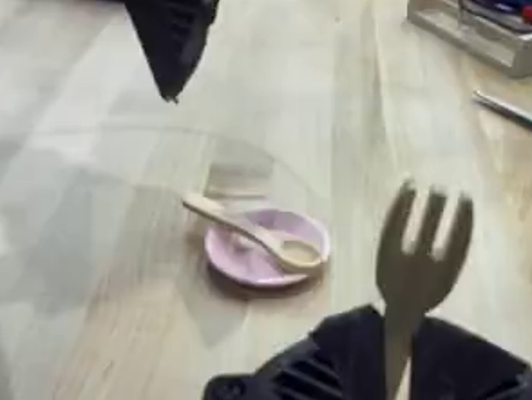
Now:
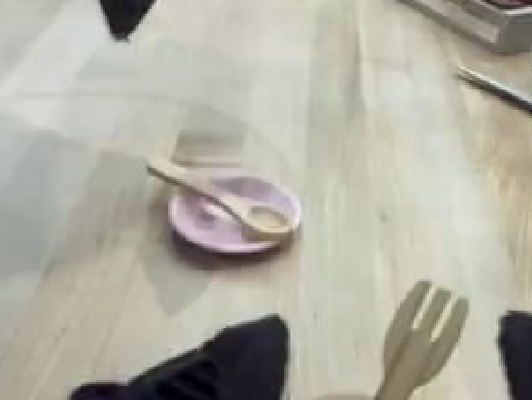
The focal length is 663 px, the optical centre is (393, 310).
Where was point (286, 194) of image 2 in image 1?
[316, 226]
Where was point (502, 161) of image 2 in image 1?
[520, 188]
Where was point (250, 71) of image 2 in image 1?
[275, 100]
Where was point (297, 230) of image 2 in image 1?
[327, 262]
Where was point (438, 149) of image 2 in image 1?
[459, 176]
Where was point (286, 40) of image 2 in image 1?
[308, 68]
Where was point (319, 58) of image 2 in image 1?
[340, 86]
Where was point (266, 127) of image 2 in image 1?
[293, 157]
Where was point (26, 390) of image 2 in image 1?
out of view
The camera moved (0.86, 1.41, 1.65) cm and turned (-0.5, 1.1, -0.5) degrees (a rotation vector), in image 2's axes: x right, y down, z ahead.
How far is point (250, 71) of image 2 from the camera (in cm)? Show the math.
Same point in image 1: (275, 100)
Lens distortion: small
With the camera's turn undone = (275, 100) rotated by (0.5, -1.1, 0.5) degrees = (263, 92)
Parallax in y = 92 - 71 = 21 px
Pixels from centre = 92 - 310 = -218 px
Depth = (focal length × move down - pixels from centre × move ahead) / parallax = (663 × 1.41 - (-218) × 1.65) / 21 = (934.83 - (-359.7)) / 21 = 1294.53 / 21 = 61.6 cm
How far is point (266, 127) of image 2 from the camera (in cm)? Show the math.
Same point in image 1: (293, 157)
Lens distortion: small
With the camera's turn undone = (293, 157) rotated by (0.5, -1.1, 0.5) degrees = (281, 149)
Parallax in y = 149 - 127 = 22 px
Pixels from centre = 149 - 310 = -161 px
Depth = (focal length × move down - pixels from centre × move ahead) / parallax = (663 × 1.41 - (-161) × 1.65) / 22 = (934.83 - (-265.65)) / 22 = 1200.48 / 22 = 54.6 cm
